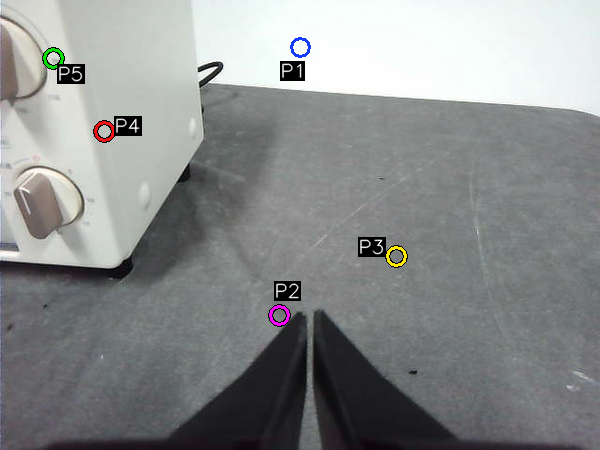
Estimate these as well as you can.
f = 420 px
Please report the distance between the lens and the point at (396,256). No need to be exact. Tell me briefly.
33cm, roughly.
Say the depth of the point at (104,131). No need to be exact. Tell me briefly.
I'd estimate 23cm.
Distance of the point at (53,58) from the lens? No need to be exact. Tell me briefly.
It's roughly 19cm from the lens.
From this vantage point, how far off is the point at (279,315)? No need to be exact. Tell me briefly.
I'd say 28cm.
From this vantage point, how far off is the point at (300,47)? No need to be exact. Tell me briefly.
64cm or so.
